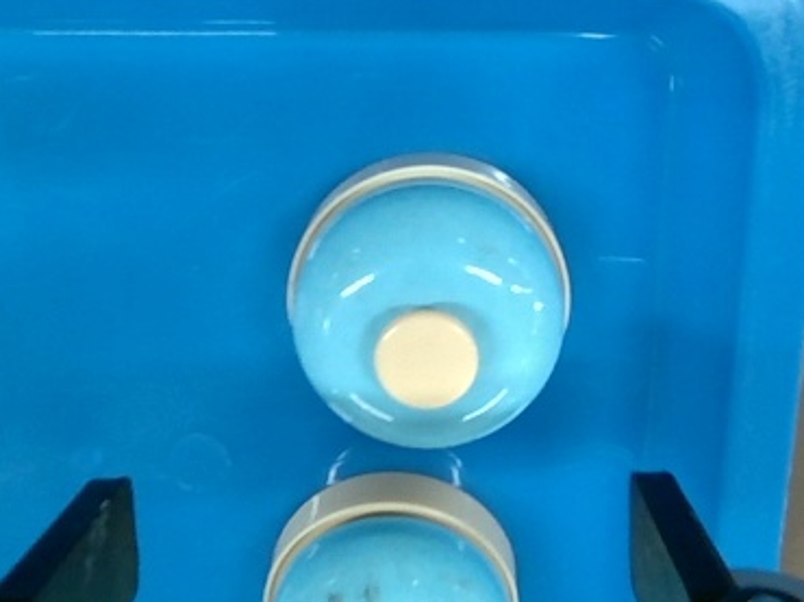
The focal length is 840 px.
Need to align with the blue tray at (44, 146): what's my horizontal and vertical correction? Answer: 8.1 cm to the left, 6.4 cm up
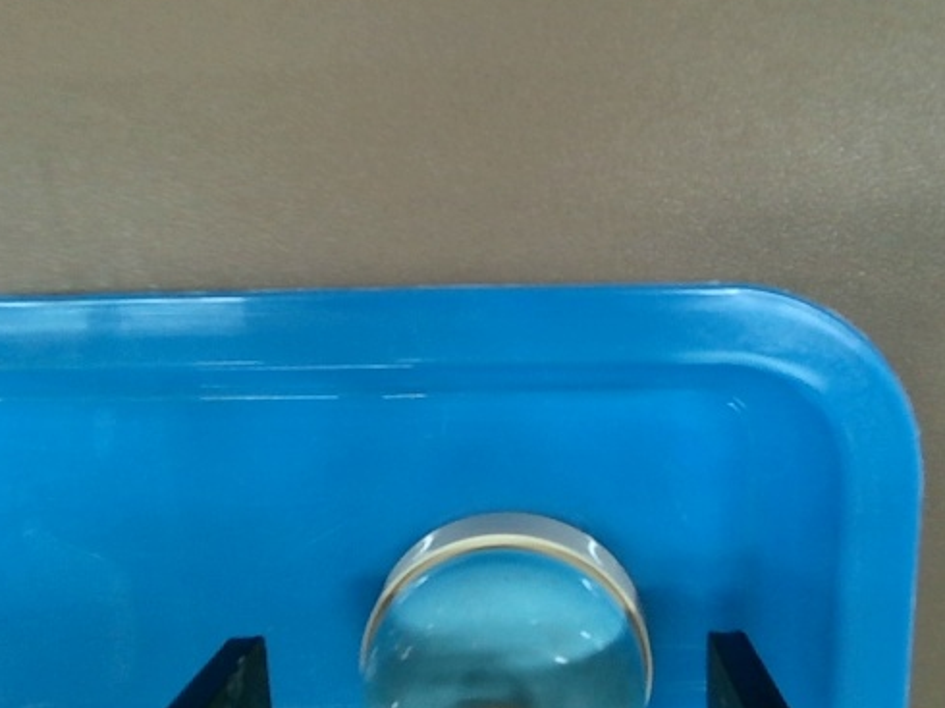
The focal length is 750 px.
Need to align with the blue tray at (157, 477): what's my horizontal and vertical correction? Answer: 7.6 cm to the left, 3.5 cm up
